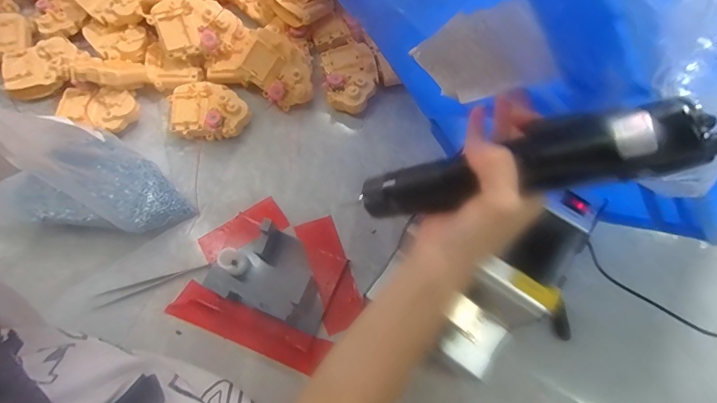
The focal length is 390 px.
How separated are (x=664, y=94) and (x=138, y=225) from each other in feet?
1.556

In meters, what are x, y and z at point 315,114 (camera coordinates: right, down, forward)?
(-0.057, -0.115, 0.525)

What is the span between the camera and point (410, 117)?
0.525m

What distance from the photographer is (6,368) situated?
0.617 feet

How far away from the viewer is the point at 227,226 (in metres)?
0.470

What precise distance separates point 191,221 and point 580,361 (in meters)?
0.461

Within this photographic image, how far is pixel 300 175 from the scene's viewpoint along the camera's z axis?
49.5 cm

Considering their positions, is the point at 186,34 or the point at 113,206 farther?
the point at 186,34

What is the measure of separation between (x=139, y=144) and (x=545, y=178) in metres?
0.489

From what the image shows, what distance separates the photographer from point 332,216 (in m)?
0.476

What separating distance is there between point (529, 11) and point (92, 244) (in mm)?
502

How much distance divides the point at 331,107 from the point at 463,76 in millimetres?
230

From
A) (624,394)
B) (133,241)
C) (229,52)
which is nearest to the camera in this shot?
(624,394)

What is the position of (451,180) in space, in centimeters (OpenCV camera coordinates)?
(6.4, -1.4, 27.0)

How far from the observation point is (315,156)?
505 millimetres

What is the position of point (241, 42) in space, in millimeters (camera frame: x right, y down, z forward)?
(-164, -223, 553)

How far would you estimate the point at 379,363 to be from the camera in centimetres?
28.0

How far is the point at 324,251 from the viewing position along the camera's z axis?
45.6 cm

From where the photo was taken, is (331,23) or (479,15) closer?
(479,15)

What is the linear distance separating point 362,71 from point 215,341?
372mm

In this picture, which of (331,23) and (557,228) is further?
(331,23)

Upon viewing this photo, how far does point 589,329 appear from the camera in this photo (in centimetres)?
43.2

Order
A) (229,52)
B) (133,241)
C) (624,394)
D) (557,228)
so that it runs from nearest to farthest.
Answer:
(557,228), (624,394), (133,241), (229,52)
